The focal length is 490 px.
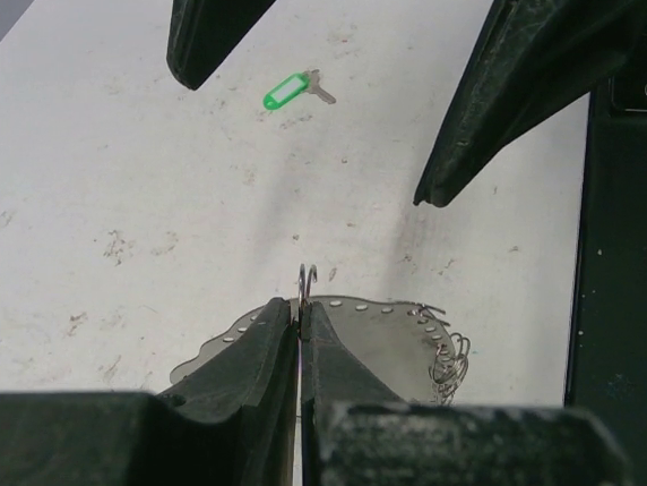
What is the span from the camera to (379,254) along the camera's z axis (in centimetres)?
35.2

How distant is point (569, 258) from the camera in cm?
31.9

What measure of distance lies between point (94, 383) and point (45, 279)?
0.386 feet

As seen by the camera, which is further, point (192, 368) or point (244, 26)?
point (192, 368)

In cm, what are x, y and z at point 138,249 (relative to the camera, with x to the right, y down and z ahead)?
(-15.4, 0.6, 40.5)

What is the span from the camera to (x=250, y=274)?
368 mm

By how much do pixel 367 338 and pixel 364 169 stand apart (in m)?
0.14

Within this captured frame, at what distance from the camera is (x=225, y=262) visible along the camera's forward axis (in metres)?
0.38

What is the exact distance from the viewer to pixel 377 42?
46.6 centimetres

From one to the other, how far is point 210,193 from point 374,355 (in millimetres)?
201

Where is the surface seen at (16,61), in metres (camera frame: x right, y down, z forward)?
(-0.383, -0.225, 0.602)

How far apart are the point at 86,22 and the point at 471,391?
0.62 m

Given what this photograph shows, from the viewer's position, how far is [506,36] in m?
0.11

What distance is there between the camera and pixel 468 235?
0.34 meters

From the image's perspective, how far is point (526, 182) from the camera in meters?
0.35

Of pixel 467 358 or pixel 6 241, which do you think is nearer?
pixel 467 358

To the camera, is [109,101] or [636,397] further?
[109,101]
